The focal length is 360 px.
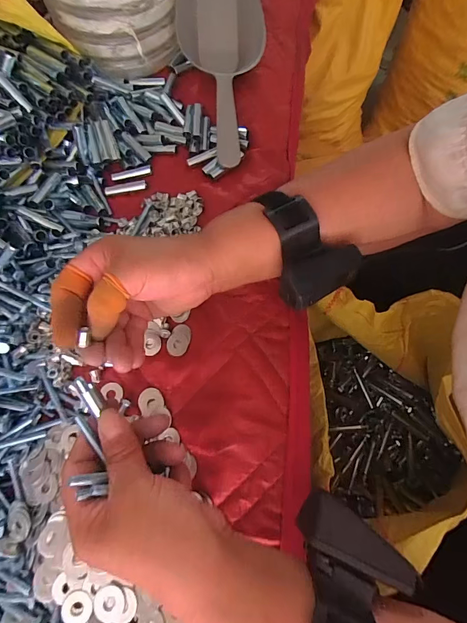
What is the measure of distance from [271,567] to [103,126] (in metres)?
0.441

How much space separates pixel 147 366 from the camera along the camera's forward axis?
1.151ft

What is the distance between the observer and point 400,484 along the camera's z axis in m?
0.475

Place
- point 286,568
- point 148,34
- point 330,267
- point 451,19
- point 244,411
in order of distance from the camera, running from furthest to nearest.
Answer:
point 451,19, point 148,34, point 244,411, point 330,267, point 286,568

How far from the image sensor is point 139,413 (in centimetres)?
34.3

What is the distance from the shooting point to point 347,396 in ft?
1.628

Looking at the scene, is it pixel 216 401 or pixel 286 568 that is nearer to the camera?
pixel 286 568

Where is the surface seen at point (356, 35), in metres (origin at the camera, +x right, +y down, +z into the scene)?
(0.245, -0.548, 0.649)

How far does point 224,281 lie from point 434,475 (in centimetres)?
39.8

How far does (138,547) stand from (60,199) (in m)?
0.334

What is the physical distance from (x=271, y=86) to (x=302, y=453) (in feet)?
1.394

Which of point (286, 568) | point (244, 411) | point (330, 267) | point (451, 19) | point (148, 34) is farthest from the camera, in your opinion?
point (451, 19)

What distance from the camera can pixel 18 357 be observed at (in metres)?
0.348

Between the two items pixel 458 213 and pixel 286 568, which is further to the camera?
pixel 458 213

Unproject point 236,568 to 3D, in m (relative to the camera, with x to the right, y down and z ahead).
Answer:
(0.002, 0.135, 0.215)

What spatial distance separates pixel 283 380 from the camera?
332 mm

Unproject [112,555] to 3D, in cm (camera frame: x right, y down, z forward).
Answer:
(-6.6, 13.1, 22.2)

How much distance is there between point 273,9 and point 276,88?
15.3cm

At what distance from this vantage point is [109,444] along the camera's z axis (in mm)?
255

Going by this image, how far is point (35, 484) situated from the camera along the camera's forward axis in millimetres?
326

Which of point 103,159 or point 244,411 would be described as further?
point 103,159

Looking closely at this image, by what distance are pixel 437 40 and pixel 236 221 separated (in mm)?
728

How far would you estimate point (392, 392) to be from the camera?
1.578 ft
